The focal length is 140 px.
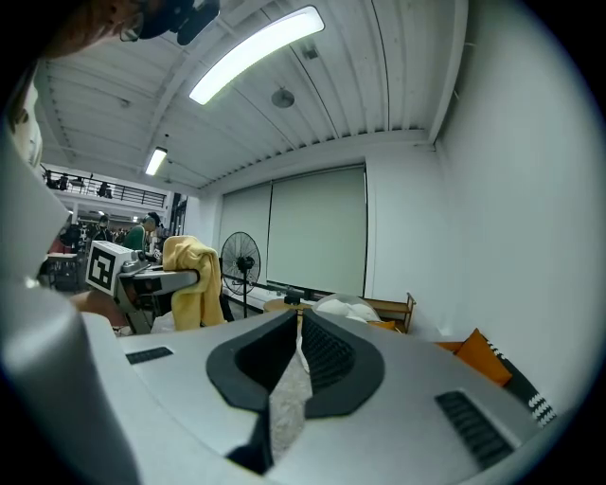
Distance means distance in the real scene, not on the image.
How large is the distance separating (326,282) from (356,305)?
931 mm

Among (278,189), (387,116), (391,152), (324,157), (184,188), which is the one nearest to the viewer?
(387,116)

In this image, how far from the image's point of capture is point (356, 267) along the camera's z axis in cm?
193.4

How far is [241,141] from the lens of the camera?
1.97 meters

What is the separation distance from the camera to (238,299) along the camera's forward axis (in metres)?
2.70

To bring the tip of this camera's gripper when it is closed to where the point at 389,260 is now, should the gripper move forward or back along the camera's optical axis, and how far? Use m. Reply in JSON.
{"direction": "forward", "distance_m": 1.485}

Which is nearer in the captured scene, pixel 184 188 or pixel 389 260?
pixel 389 260

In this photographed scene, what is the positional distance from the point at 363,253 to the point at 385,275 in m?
0.44

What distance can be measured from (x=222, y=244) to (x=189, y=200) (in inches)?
105.61

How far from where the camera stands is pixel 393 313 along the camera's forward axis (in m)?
1.50

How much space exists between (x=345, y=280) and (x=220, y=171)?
11.359 ft

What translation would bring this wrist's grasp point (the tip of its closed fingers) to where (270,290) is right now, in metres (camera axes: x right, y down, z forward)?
(-0.626, 0.919, 2.498)

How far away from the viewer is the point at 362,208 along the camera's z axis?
6.413 feet

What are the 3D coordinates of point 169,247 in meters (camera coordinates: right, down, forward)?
(-0.219, 0.014, 0.184)

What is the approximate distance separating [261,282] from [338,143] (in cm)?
277.4

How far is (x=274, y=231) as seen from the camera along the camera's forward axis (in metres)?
2.62

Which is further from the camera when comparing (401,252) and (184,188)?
(184,188)

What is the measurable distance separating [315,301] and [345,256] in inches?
35.96

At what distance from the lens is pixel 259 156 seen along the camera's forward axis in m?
2.42

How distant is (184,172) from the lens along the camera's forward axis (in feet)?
8.71

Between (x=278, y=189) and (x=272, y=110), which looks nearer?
(x=272, y=110)

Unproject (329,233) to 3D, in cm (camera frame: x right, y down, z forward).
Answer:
(40.1, -8.9, 214.6)

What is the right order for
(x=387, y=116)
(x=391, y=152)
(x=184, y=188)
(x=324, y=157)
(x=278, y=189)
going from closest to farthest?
(x=387, y=116) → (x=391, y=152) → (x=324, y=157) → (x=278, y=189) → (x=184, y=188)

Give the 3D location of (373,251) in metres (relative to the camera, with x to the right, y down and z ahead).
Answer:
(0.876, 0.152, 1.685)

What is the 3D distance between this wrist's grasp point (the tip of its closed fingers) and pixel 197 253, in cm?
19.4

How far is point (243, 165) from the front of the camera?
2690 mm

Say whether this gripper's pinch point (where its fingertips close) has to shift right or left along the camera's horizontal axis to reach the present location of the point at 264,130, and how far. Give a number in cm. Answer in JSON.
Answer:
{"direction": "left", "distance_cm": 55.9}
